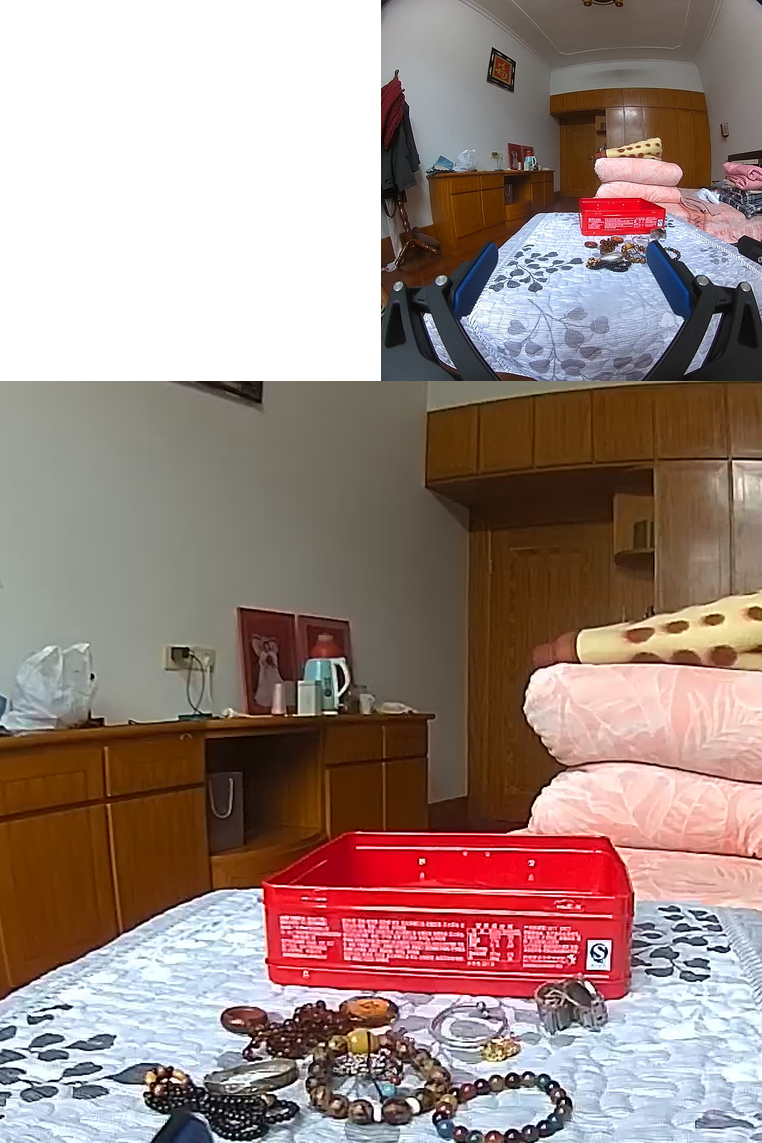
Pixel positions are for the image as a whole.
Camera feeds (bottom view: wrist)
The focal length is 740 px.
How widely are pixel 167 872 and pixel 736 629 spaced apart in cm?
163.8

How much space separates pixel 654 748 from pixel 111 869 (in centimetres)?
144.6

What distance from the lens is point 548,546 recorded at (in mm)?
4396

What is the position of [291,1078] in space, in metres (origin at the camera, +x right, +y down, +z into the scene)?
(-0.049, 0.156, 0.343)

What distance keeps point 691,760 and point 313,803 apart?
1.796m

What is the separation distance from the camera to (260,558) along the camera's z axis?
10.185ft

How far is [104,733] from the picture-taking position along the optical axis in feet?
6.242

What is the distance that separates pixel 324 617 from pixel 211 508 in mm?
853

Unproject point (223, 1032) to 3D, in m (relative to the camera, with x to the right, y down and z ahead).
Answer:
(-0.098, 0.156, 0.410)

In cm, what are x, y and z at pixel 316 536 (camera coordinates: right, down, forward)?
(-33.0, -108.6, 342.4)

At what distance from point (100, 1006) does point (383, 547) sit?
3704 millimetres

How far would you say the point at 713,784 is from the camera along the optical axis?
3.694 feet

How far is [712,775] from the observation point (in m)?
1.132

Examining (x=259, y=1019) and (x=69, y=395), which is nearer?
(x=259, y=1019)

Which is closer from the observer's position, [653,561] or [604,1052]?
[604,1052]

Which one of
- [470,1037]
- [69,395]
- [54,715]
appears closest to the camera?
[470,1037]

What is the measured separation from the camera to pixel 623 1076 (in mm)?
330

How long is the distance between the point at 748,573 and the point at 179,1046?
143.26 inches

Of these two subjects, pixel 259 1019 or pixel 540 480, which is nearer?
pixel 259 1019

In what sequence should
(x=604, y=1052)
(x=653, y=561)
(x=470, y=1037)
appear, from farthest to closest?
1. (x=653, y=561)
2. (x=470, y=1037)
3. (x=604, y=1052)

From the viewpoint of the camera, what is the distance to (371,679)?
12.562 feet

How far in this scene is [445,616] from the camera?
451.1 cm

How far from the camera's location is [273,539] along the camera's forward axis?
316.4 centimetres
